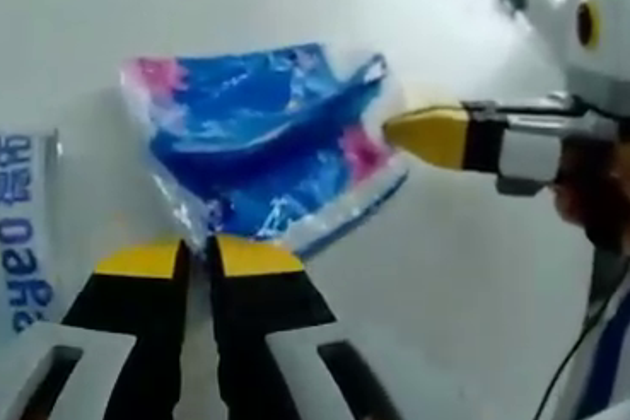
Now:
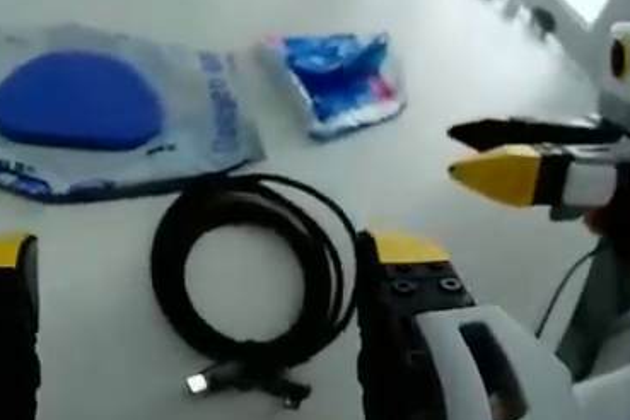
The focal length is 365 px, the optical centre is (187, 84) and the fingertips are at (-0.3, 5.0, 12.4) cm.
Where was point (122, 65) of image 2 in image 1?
out of view
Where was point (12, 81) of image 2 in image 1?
out of view
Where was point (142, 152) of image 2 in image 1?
out of view
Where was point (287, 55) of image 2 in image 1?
[155, 130]
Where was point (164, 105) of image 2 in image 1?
out of view
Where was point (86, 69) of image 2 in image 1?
out of view
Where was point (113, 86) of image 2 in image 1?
out of view
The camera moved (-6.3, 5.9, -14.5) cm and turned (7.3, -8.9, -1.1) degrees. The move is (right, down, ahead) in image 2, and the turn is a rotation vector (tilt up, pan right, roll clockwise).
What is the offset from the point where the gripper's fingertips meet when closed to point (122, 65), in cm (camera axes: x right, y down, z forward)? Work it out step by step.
Same point in image 1: out of view, so can't triangulate
Depth by eye ≈ 24.9 cm
Right of the camera = (x − centre x) × depth ÷ focal length = (122 − 187) × 24.9 ÷ 365 = -4.4 cm
Down from the camera = (y − centre y) × depth ÷ focal length = (65 − 84) × 24.9 ÷ 365 = -1.3 cm
From the fingertips = (right, down, depth) − fingertips = (-4.4, -1.3, 24.9) − (-0.3, 5.0, 12.4) = (-4.1, -6.3, 12.5) cm
Between the fingers? no
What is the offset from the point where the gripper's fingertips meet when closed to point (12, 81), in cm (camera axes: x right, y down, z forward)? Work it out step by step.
Same point in image 1: out of view, so can't triangulate
Depth by eye ≈ 21.7 cm
Right of the camera ≈ -11.3 cm
Down from the camera ≈ -0.2 cm
From the fingertips = (right, down, depth) − fingertips = (-11.3, -0.2, 21.7) − (-0.3, 5.0, 12.4) = (-11.0, -5.2, 9.3) cm
Between the fingers? no
